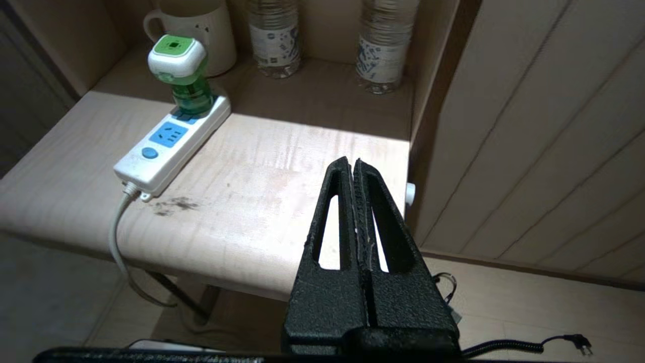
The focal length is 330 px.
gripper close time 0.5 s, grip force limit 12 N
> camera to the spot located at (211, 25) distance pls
425 millimeters
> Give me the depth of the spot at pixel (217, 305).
1027 millimeters
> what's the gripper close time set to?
The gripper close time is set to 0.5 s.
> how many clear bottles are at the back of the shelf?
Two bottles
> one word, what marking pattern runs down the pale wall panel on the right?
Lines
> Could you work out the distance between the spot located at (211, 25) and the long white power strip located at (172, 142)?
165 millimeters
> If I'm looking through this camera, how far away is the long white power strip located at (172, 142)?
387 millimeters
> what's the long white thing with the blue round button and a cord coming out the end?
It's a power strip.
